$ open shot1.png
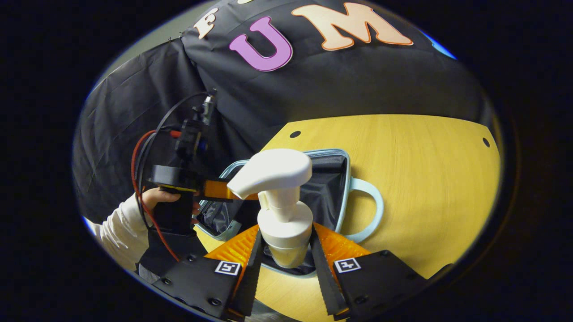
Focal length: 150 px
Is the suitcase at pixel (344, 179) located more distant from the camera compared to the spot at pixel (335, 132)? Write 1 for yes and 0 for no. 0
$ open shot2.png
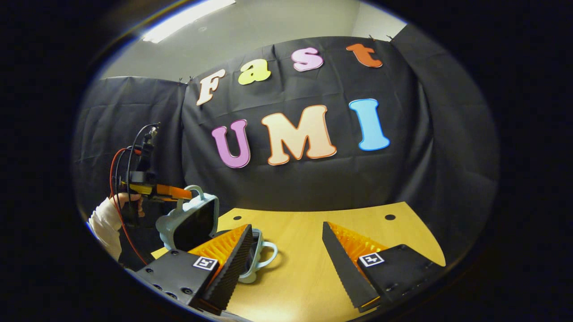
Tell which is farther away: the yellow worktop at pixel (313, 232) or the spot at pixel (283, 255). The yellow worktop at pixel (313, 232)
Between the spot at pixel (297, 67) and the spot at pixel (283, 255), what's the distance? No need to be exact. 1.16 metres
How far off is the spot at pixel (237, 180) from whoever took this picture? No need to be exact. 0.88 metres
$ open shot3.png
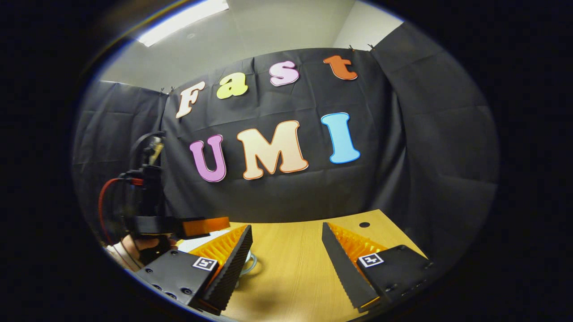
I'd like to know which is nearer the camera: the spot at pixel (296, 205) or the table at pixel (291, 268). The table at pixel (291, 268)
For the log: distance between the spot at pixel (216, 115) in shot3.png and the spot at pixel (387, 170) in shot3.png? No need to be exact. 1.15 metres
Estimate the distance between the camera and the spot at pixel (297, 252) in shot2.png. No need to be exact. 0.46 metres
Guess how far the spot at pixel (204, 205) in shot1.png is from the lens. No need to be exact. 0.37 metres
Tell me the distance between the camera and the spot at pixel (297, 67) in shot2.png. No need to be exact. 0.74 metres
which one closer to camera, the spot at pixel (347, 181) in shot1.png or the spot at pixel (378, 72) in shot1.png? The spot at pixel (347, 181) in shot1.png
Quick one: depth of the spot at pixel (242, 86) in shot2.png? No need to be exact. 0.84 metres
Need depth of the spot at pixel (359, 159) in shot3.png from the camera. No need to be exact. 0.70 metres
